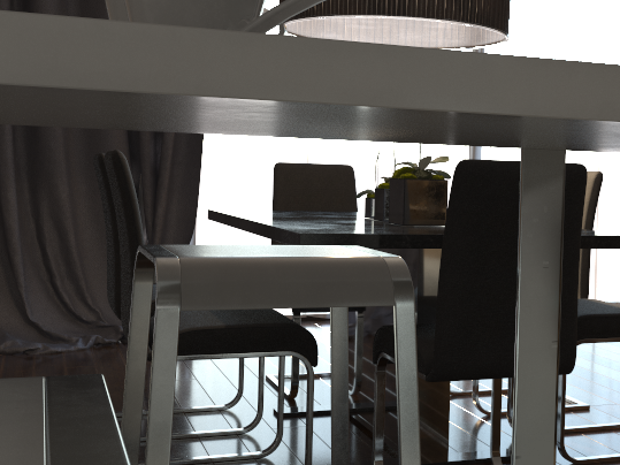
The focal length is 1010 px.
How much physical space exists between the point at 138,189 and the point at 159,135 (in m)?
0.33

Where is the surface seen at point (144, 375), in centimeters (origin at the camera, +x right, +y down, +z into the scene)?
(-26, 23, 168)

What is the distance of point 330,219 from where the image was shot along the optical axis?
3.59m

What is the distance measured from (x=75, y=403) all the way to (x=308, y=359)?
8.07 ft

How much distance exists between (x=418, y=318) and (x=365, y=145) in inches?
132

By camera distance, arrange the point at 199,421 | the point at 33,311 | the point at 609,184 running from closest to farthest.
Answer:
the point at 199,421 < the point at 33,311 < the point at 609,184

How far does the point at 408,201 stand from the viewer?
3.21 m

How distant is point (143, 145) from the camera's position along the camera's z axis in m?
5.83

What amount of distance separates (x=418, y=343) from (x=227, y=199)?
363 centimetres

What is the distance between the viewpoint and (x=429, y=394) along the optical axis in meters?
3.19

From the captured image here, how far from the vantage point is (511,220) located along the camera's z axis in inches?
98.9

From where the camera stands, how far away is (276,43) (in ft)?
2.09

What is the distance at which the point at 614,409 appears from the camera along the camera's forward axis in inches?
157

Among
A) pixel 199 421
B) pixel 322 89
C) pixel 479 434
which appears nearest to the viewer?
pixel 322 89

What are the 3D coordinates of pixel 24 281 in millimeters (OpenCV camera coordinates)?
(-1421, 244, 5505)

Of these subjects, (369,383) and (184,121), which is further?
(369,383)

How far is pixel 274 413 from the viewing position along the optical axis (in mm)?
3962

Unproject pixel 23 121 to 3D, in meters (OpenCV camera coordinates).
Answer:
(-0.29, -0.11, 1.10)

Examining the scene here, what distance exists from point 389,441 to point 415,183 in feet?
2.89

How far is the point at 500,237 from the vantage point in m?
2.52

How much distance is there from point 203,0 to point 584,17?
6.64m

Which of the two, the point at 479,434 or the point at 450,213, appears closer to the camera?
the point at 450,213

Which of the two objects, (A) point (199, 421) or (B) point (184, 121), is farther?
(A) point (199, 421)
